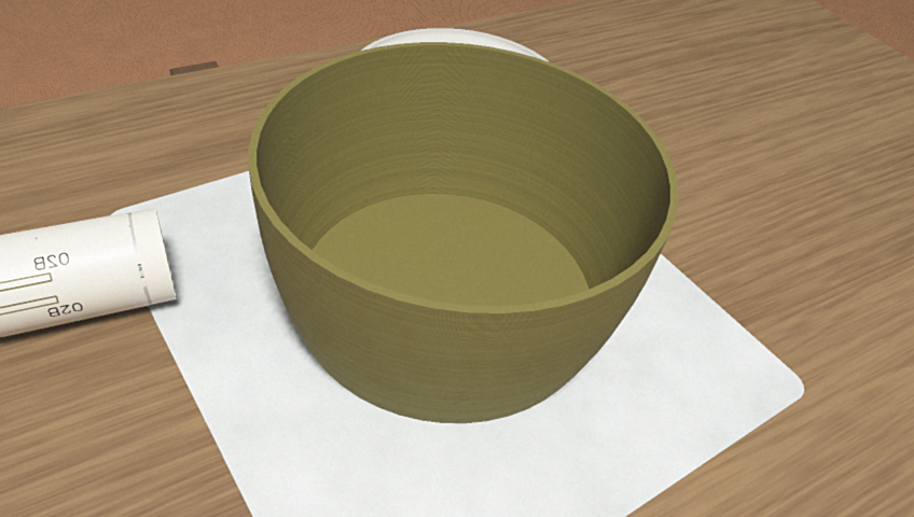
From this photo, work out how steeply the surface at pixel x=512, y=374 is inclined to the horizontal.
Around 82 degrees
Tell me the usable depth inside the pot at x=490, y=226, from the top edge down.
Around 12.3 cm
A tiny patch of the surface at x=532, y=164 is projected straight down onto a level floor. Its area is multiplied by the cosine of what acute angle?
Around 79 degrees
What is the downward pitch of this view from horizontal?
Around 45 degrees
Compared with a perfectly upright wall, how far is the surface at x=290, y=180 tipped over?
Around 8 degrees
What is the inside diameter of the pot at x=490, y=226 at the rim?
Around 24.5 cm
